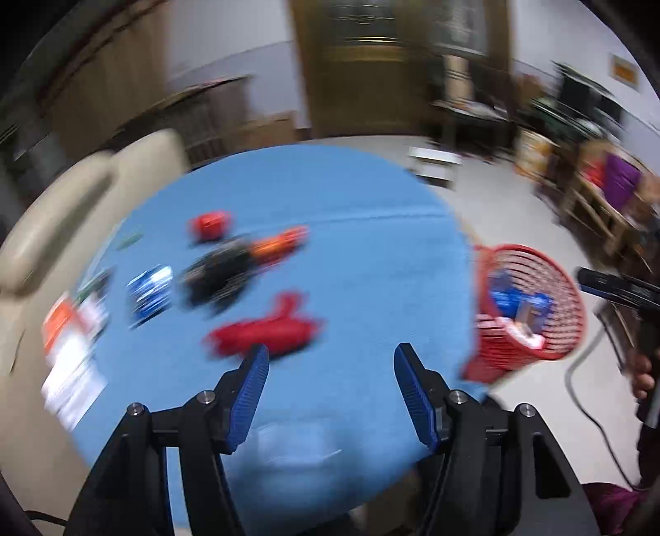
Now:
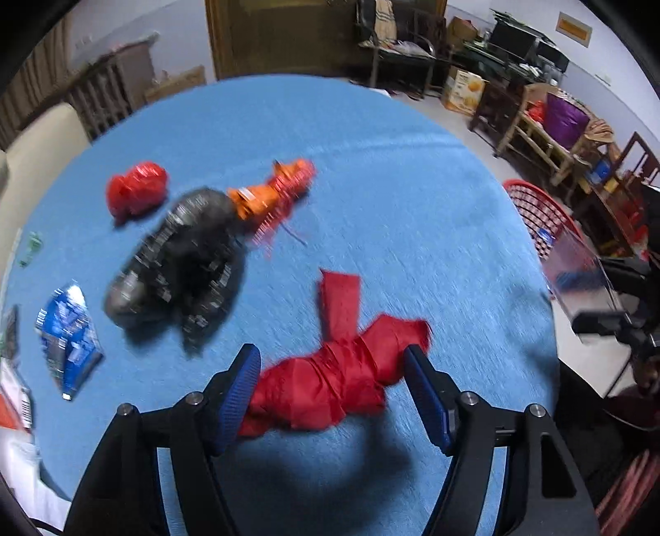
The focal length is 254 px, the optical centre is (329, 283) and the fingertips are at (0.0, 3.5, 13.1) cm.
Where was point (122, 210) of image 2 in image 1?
[196, 237]
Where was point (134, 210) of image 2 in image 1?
[203, 238]
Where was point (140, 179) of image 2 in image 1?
[208, 224]
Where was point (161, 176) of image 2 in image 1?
[225, 222]
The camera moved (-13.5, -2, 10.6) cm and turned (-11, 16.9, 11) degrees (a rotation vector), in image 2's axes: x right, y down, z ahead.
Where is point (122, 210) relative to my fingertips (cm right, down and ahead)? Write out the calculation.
Match in image 1: (196, 237)
Lens distortion: too large to triangulate
Estimated depth ~ 17.1 cm
Right of the camera ~ -19.3 cm
Down from the camera ~ -6.8 cm
From the fingertips = (right, down, depth) - fingertips = (-19.3, -6.8, 17.1) - (0.0, 3.5, 13.1) = (-19.3, -10.3, 4.0) cm
If I closed now, would that point be between the fingertips? no
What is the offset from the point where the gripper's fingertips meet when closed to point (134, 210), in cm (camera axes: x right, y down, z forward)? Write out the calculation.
Match in image 1: (203, 238)
Lens distortion: too large to triangulate
Estimated depth ~ 17.8 cm
Right of the camera ~ -18.2 cm
Down from the camera ~ -6.8 cm
From the fingertips = (right, down, depth) - fingertips = (-18.2, -6.8, 17.8) - (0.0, 3.5, 13.1) = (-18.2, -10.3, 4.7) cm
If I closed now, would that point be between the fingertips? no
